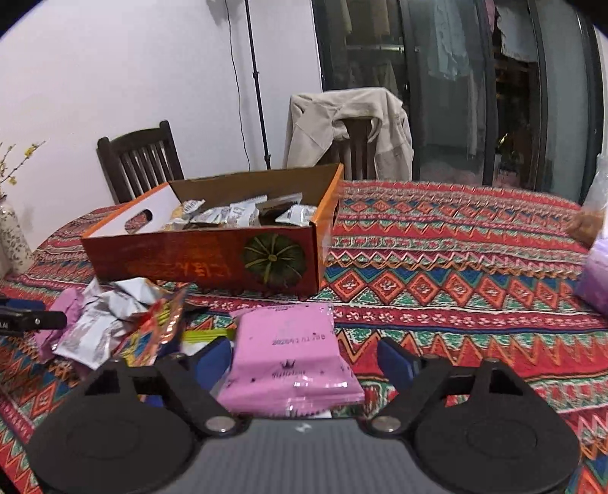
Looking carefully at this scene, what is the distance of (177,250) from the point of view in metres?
0.250

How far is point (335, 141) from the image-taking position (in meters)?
1.071

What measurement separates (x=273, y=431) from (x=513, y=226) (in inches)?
16.57

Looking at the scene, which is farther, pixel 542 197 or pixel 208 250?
pixel 542 197

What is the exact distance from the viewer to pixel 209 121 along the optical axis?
4.120 ft

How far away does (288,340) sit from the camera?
139 mm

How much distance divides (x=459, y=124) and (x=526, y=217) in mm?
1992

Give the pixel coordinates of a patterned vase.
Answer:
(11,236)

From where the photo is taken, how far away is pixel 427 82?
1608mm

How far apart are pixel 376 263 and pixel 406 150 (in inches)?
36.10

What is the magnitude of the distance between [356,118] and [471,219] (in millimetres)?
842

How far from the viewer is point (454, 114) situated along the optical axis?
1.731 meters

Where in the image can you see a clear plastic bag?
[598,195]

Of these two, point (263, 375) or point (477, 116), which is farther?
point (477, 116)

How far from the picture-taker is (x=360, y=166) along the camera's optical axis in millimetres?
1108

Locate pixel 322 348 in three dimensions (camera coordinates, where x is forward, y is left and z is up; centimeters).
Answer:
(13.2, -0.8, -3.6)

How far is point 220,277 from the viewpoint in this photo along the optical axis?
26.0cm

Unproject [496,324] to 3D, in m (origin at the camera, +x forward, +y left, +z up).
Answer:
(0.188, -0.154, -0.040)

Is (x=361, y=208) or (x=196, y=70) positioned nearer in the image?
(x=361, y=208)

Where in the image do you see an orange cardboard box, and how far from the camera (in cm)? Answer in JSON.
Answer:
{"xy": [190, 262], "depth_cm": 25.7}
